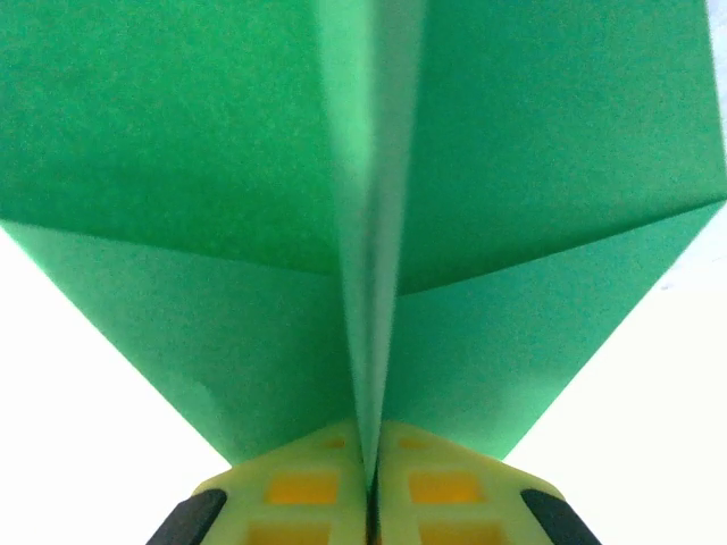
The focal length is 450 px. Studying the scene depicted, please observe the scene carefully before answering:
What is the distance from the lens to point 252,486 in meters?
0.064

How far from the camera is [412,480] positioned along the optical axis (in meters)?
0.069

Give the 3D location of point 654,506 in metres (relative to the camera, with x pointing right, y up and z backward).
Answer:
(0.083, -0.066, -0.127)

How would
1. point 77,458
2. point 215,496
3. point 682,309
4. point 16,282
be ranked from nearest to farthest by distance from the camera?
point 215,496 < point 682,309 < point 16,282 < point 77,458

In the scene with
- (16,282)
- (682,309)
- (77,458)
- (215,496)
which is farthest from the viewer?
(77,458)

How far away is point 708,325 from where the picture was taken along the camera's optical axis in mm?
105

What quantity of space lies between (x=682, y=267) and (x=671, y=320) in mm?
14

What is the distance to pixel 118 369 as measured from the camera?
13.2 cm

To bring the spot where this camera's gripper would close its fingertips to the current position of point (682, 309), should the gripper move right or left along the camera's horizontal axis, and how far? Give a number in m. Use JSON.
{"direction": "right", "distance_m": 0.073}

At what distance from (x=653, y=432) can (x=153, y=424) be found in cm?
14.5

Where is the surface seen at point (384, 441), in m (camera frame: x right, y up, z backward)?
(0.003, -0.029, -0.078)

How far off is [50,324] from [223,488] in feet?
0.322

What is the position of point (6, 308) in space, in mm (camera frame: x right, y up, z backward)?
(-105, -9, -128)

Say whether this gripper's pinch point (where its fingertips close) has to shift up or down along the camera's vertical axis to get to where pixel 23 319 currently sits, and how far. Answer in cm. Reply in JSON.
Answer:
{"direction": "up", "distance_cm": 2.2}

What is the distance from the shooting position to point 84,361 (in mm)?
132

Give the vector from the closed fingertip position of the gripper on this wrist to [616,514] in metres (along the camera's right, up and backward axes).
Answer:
(0.072, -0.035, -0.036)

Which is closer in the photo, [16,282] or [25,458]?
[16,282]

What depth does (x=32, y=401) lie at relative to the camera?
14.1cm

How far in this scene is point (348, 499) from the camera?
0.061 metres

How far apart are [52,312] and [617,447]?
0.163 meters

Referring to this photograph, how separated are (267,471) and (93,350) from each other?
0.090 m

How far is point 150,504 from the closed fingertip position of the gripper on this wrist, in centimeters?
10.6

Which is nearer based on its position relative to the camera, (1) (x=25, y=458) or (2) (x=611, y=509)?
(2) (x=611, y=509)

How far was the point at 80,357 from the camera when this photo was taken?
0.132 m

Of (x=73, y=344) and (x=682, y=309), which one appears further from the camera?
(x=73, y=344)

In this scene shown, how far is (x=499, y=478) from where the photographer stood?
0.066m

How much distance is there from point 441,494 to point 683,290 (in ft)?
0.255
